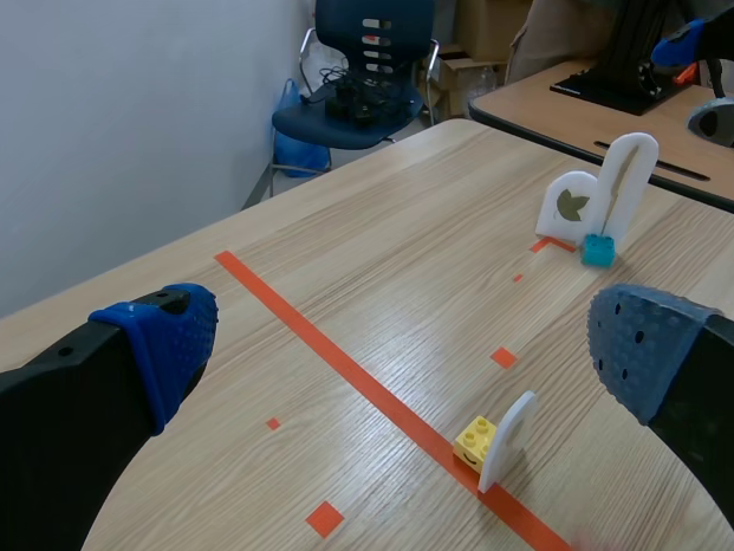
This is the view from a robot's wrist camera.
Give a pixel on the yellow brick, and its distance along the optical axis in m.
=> (478,440), 0.348 m
